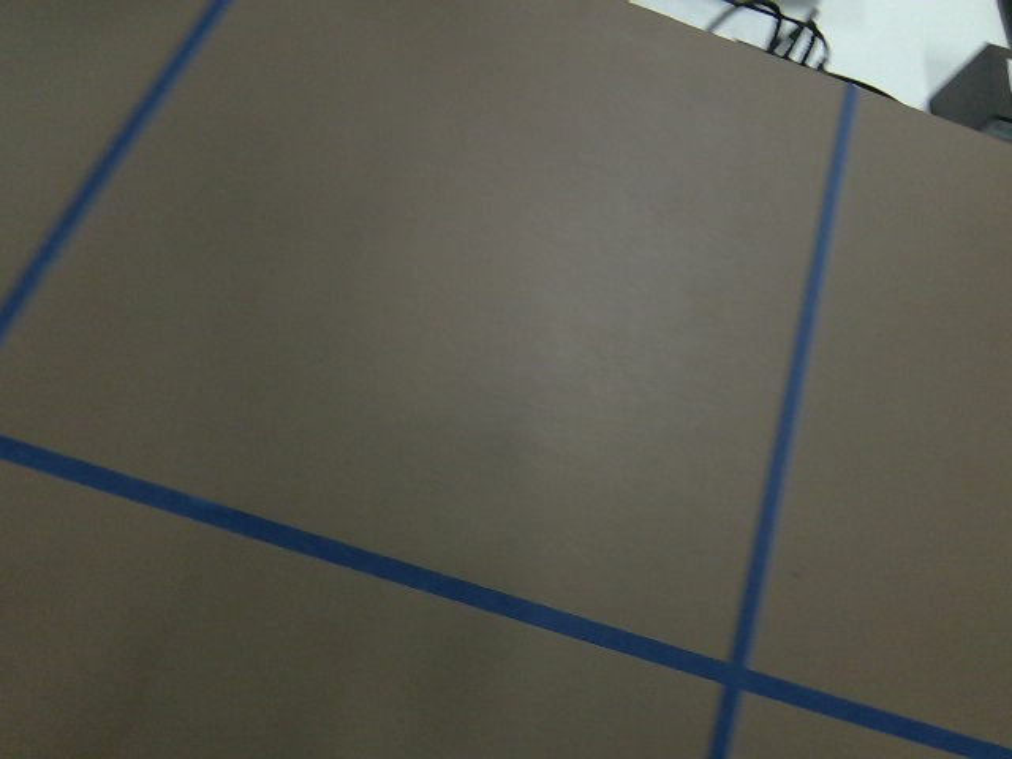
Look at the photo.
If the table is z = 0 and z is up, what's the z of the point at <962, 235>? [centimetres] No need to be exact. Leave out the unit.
0
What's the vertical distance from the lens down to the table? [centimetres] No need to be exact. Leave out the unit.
35
